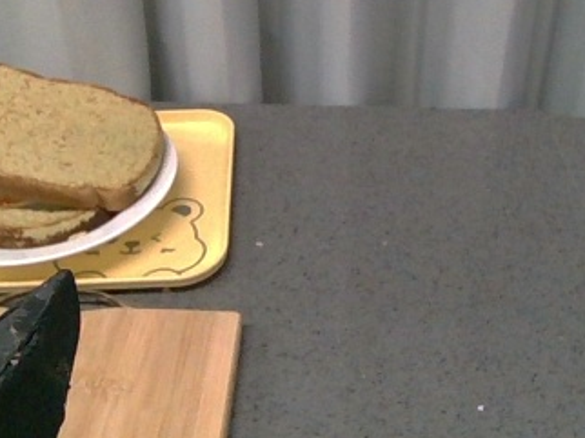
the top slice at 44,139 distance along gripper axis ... 359 millimeters.
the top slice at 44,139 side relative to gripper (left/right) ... Left.
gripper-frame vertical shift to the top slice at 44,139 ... Down: 190 millimeters.
